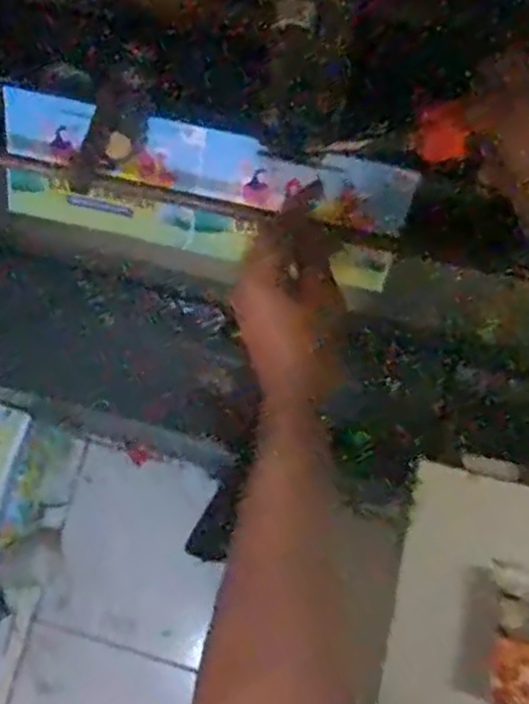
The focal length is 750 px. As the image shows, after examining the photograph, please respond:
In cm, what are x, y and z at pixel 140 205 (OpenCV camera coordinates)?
(-10.1, -11.9, 57.9)

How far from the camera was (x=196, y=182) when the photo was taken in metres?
0.556

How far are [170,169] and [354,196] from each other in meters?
0.139

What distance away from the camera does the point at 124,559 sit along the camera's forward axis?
1.274 meters

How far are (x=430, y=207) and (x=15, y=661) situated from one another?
1.101m

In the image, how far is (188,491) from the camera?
4.299ft

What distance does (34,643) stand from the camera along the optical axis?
51.02 inches

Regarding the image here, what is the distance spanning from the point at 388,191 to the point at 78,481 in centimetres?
90.9

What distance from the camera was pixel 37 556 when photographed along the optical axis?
130.0 centimetres

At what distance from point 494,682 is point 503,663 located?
16mm

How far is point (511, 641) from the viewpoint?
63.8 centimetres

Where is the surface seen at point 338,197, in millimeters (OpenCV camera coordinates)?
(51, -116, 545)

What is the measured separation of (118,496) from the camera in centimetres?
129.2

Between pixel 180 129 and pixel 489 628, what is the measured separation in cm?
46.7

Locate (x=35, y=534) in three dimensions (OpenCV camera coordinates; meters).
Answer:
(-0.403, 0.310, 1.293)

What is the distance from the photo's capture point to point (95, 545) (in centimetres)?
126.3

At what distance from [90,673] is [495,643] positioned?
35.73 inches

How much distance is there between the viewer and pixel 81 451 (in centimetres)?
128.5
